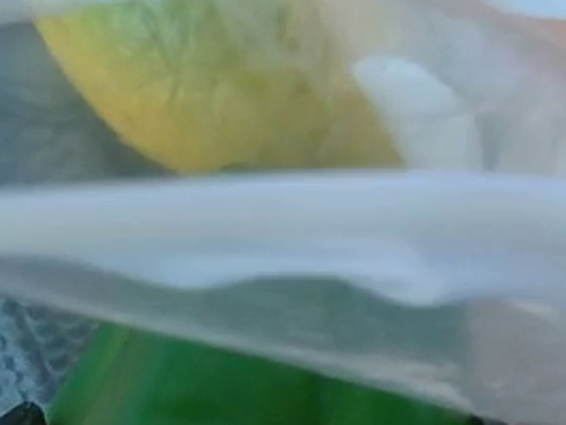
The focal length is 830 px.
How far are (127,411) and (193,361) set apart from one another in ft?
0.04

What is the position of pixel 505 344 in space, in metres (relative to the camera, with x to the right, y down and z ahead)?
(0.054, 0.032, 0.202)

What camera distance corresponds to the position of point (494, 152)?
0.20 metres

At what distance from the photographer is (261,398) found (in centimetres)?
11.0

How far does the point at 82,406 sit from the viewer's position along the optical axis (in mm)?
119

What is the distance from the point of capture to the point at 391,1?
20.3cm

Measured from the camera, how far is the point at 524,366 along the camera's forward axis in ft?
0.66

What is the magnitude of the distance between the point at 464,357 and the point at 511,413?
0.02m

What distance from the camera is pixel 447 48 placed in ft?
0.67

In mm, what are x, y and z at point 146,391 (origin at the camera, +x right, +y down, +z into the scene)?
(-18, 24, 110)

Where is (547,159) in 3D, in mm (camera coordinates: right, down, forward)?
(63, -12, 200)

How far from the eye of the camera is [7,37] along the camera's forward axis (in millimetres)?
208

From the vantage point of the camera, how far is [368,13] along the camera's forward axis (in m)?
0.20

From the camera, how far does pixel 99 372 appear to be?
120mm
